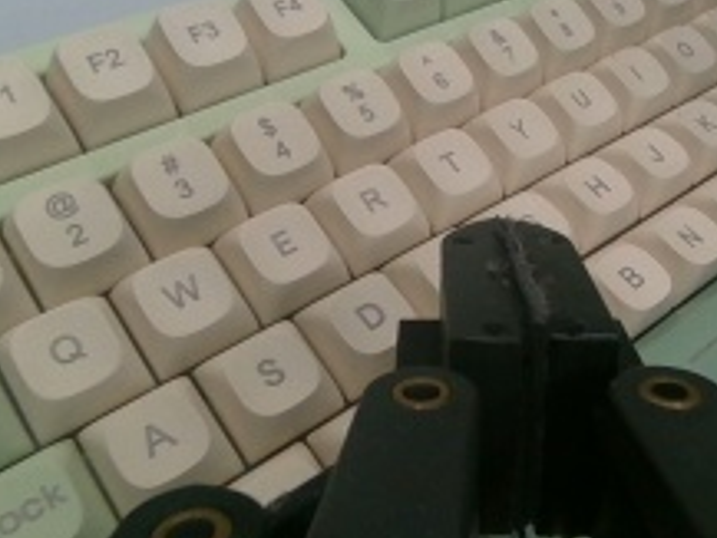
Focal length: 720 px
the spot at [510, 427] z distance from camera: 76 mm.
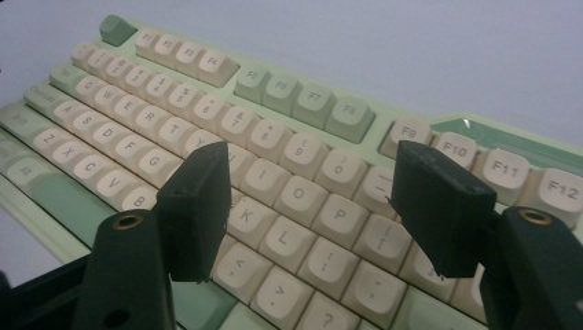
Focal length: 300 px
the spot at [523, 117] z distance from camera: 174 mm.
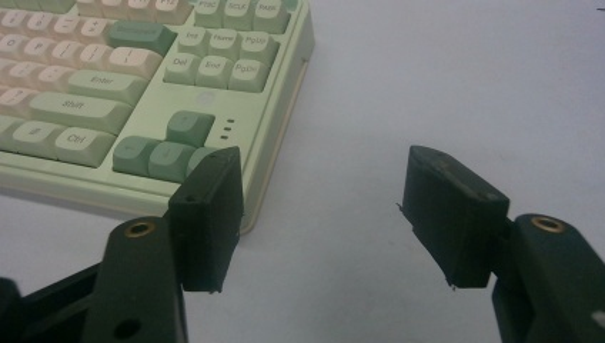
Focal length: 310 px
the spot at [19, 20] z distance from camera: 192 mm.
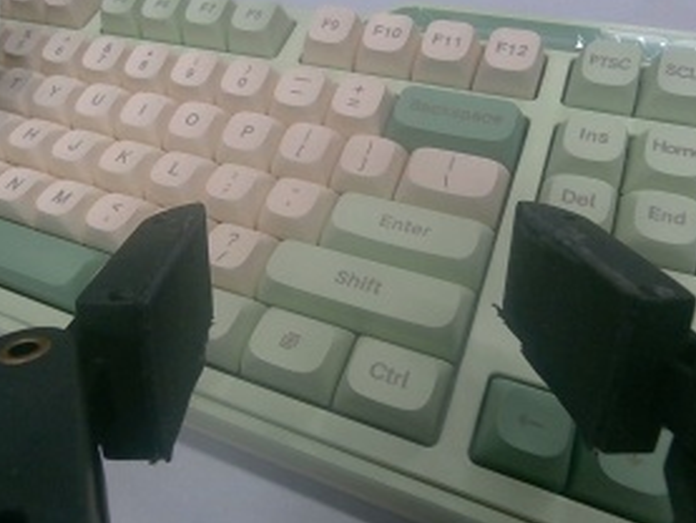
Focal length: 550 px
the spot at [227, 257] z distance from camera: 135 mm.
